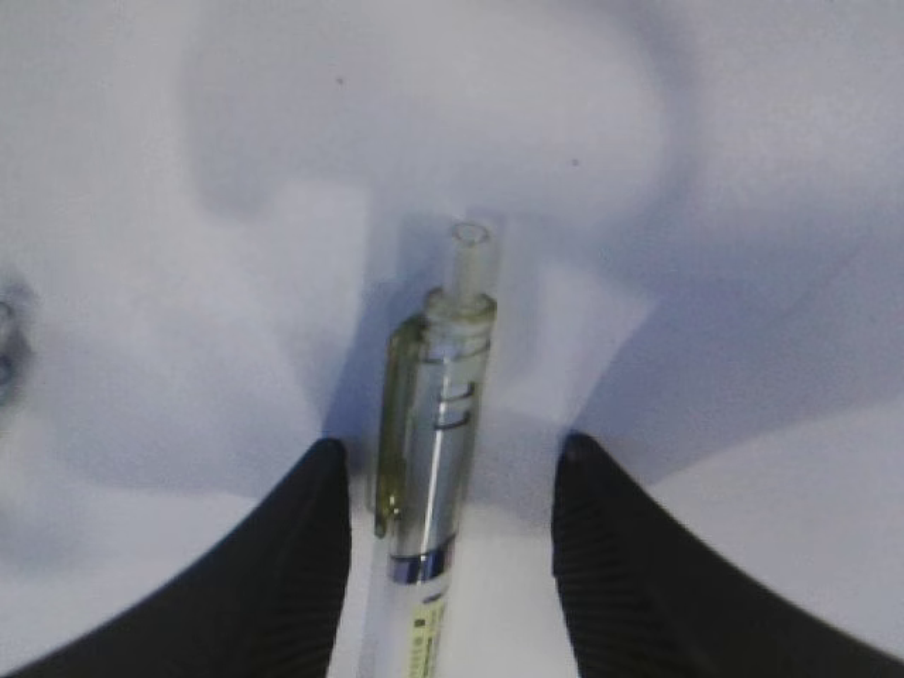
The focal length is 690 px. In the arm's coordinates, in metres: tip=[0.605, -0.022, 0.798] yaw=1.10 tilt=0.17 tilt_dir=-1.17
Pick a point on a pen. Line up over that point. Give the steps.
Pen: pixel (431, 452)
Spot straight below the gripper: (449, 456)
Error right in the picture ≈ -0.002 m
Error up in the picture ≈ 0.009 m
Picture right, in the arm's axes = (cos(yaw), sin(yaw)) = (cos(1.10), sin(1.10)) = (0.454, 0.891)
Picture up, in the arm's axes = (-sin(yaw), cos(yaw)) = (-0.891, 0.454)
Move = error right × picture right + error up × picture up = -0.002 × (0.454, 0.891) + 0.009 × (-0.891, 0.454) = (-0.009, 0.002) m
Goal = tip + move = (0.605, -0.022) + (-0.009, 0.002) = (0.596, -0.020) m
Distance to move = √((-0.009)² + 0.002²) = 0.009 m
Already lined up (within 0.02 m)? 0.009 < 0.02, so yes
